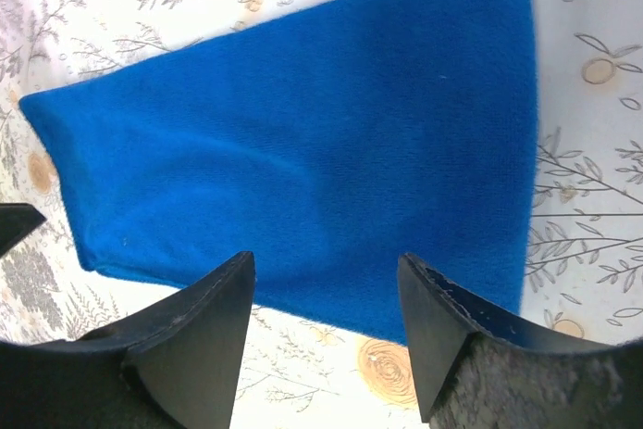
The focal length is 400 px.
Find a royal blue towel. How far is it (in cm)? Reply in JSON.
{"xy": [316, 142], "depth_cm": 19.1}
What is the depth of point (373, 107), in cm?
17.2
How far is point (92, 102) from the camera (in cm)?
27.1
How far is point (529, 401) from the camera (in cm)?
5.5
